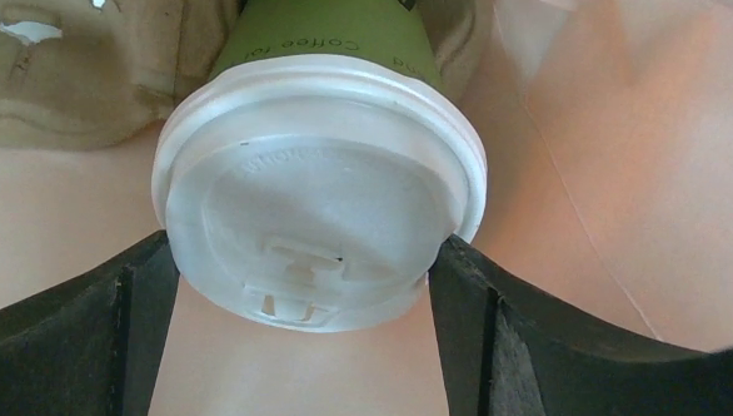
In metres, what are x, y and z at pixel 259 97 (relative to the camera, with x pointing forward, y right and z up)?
(0.113, -0.023, 0.024)

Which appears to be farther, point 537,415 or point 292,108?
point 292,108

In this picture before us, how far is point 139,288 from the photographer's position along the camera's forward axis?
114 mm

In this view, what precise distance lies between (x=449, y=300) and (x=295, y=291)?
0.040 meters

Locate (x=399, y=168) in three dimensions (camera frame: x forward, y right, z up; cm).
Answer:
(11.8, 0.7, 0.9)

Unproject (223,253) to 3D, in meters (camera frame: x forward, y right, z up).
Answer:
(0.133, -0.036, -0.011)

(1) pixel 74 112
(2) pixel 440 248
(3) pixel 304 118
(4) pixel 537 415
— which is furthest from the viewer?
(1) pixel 74 112

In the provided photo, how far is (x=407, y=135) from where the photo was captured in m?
0.118

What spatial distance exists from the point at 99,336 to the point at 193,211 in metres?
0.038

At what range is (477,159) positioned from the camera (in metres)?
0.130

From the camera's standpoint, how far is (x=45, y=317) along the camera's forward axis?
0.083 metres

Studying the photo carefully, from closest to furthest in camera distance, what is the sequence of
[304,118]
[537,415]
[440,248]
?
[537,415], [304,118], [440,248]

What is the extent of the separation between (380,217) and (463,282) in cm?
2.5

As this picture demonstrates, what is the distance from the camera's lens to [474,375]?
10.9cm

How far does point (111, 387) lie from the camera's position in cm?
10.1

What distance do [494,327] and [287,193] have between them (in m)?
0.053

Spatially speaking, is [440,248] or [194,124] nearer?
[194,124]

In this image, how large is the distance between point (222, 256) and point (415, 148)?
0.055 m

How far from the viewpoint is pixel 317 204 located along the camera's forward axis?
0.408 feet

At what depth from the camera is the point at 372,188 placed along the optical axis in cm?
12.2

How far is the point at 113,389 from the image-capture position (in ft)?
0.333

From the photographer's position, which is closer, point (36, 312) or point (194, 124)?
point (36, 312)

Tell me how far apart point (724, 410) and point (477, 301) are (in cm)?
5.9
